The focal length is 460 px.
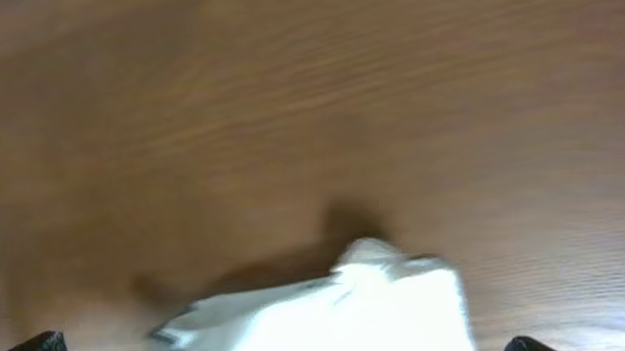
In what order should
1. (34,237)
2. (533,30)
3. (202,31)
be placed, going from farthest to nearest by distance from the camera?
1. (34,237)
2. (202,31)
3. (533,30)

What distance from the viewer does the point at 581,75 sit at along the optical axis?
266 millimetres

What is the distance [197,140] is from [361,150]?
4.35 inches

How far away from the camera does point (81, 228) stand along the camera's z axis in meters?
0.33

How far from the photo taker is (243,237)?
31.0cm

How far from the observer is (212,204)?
1.024ft

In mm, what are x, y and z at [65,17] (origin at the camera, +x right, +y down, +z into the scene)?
(-175, -112, 317)

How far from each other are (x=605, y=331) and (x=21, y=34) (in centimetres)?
43.6

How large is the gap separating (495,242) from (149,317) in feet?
0.80

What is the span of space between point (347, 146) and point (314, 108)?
32 millimetres

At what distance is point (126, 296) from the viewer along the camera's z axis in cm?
33.1

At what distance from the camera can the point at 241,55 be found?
298 millimetres

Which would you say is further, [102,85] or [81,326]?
[81,326]

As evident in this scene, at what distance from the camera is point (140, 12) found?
307 mm

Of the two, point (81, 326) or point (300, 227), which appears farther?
point (81, 326)

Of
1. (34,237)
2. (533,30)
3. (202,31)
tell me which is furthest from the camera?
(34,237)

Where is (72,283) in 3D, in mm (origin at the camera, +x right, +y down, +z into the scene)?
(-185, 83, 338)

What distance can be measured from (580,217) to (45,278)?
37.4cm

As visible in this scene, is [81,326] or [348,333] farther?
[81,326]

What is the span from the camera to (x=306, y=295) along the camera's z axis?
284 mm

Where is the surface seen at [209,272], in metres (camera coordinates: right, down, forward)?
(-0.072, 0.068, 0.318)

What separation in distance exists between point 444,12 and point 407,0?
0.02 m

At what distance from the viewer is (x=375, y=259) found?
29.2cm
